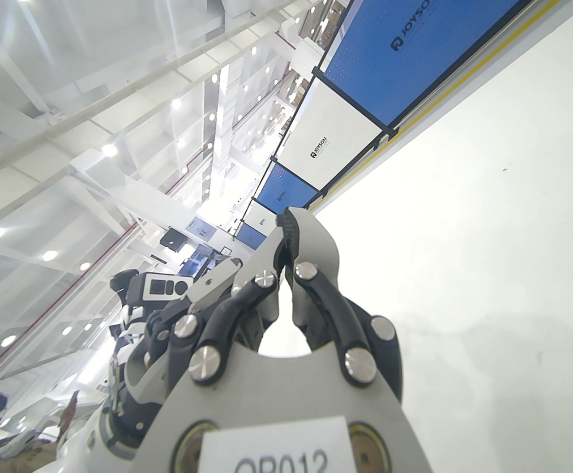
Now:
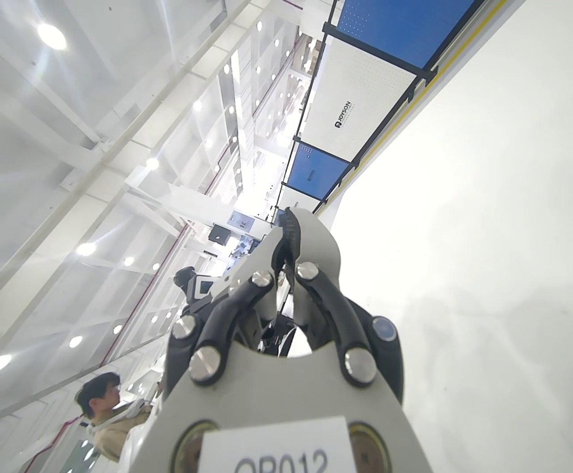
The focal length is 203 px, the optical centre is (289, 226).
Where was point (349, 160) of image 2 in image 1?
[318, 189]
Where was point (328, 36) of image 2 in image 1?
[316, 79]
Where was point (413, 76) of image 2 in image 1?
[380, 130]
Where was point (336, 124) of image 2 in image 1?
[312, 154]
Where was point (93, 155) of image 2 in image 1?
[35, 125]
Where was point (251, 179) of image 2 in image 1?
[219, 188]
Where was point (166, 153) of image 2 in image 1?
[129, 143]
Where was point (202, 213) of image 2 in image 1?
[158, 213]
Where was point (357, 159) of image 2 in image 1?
[326, 189]
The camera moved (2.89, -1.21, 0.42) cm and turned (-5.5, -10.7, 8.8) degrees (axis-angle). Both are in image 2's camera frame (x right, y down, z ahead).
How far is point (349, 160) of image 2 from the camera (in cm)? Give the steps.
Same point in image 1: (318, 189)
Lens distortion: small
Without the rotation = (318, 189) rotated by (5.5, 10.7, -8.8) degrees = (351, 159)
Parallax in x = 351 - 349 = 2 px, too small to triangulate
Depth by eye ≈ 299.9 cm
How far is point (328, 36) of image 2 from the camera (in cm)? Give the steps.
Same point in image 1: (316, 79)
Lens distortion: small
Without the rotation = (316, 79) rotated by (5.5, 10.7, -8.8) degrees = (332, 35)
Parallax in x = 332 - 328 = 4 px, too small to triangulate
Depth by eye ≈ 184.4 cm
